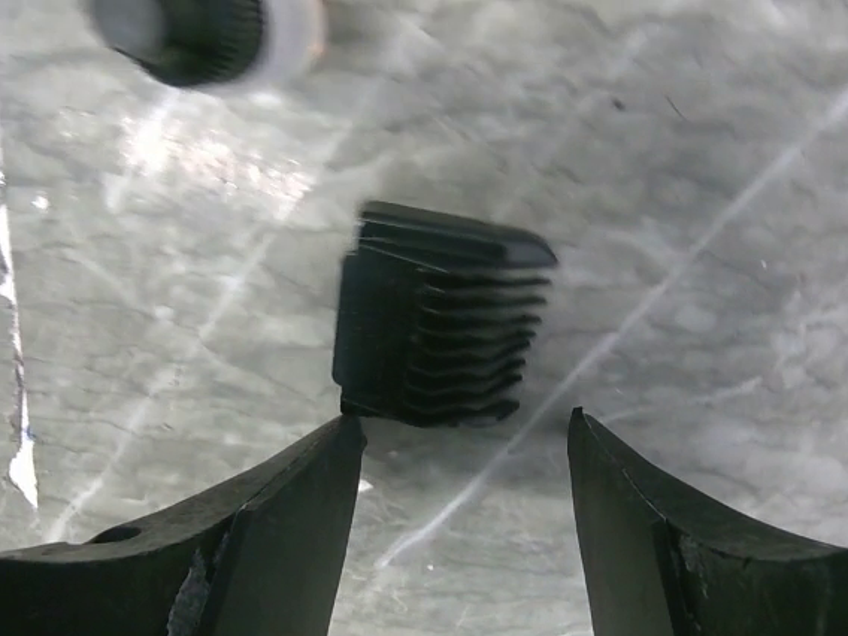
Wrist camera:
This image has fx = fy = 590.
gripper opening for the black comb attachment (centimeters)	4.5
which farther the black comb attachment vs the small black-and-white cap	black comb attachment
